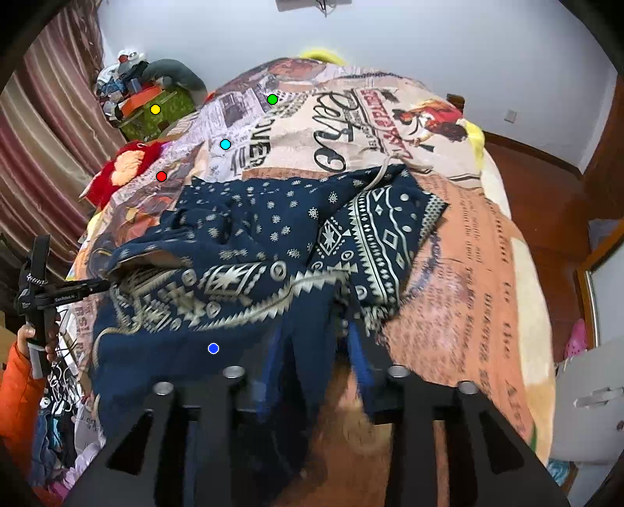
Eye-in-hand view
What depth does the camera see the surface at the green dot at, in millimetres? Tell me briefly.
Somewhere near 546 mm.

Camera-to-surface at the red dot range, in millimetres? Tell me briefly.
Roughly 467 mm.

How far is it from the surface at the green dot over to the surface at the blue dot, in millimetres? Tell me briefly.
Straight line: 654 mm.

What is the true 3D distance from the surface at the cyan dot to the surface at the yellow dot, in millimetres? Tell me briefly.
Looks like 1327 mm.

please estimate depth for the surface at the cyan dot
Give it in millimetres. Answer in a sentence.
It's roughly 430 mm from the lens.

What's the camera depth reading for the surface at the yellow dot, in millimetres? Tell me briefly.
1076 mm.

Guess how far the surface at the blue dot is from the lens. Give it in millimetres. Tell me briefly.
About 139 mm.

